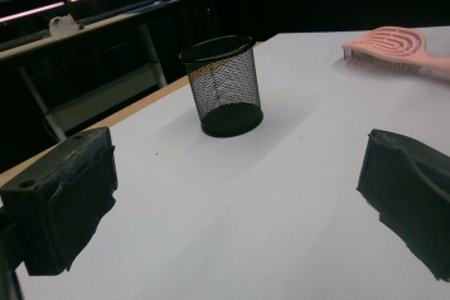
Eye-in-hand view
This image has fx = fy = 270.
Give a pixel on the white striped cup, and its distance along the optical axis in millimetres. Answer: No white striped cup visible
200 millimetres of clearance, enough for the cup? Yes or no? Answer: Yes
